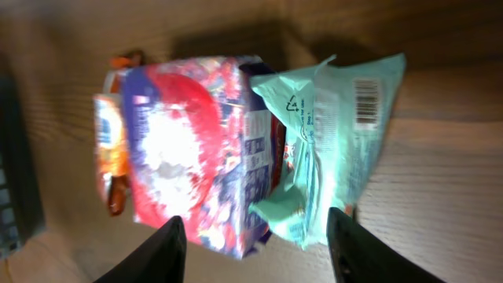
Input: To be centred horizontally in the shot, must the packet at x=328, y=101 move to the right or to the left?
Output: Left.
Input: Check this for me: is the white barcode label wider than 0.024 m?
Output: No.
